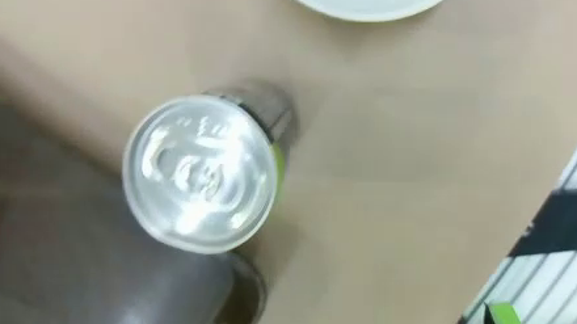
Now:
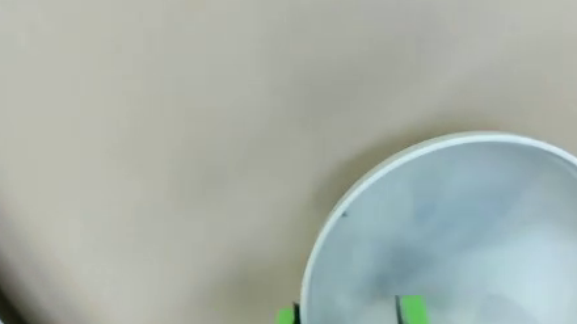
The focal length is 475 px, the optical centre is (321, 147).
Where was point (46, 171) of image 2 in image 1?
out of view
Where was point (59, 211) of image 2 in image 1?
out of view
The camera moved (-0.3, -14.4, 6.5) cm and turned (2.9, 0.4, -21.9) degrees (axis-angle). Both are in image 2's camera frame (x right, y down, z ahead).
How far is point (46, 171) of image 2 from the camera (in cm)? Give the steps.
Same point in image 1: out of view, so can't triangulate
Estimated depth ≈ 16.4 cm
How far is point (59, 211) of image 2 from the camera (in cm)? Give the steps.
Same point in image 1: out of view, so can't triangulate
Estimated depth ≈ 16.6 cm
